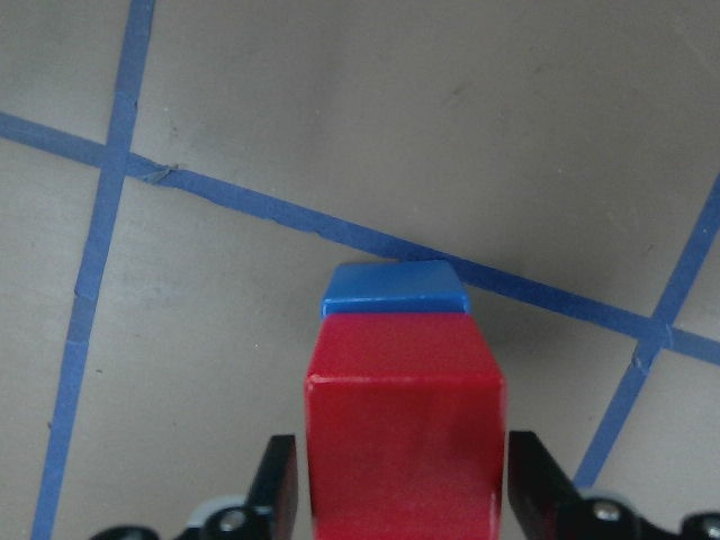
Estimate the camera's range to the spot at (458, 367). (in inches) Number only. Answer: 5.2
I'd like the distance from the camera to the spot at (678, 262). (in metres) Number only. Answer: 0.215
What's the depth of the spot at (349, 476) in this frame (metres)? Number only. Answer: 0.134
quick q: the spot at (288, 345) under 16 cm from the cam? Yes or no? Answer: No.
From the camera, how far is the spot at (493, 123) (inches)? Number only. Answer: 8.1
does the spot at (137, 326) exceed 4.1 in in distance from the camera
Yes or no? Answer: Yes.
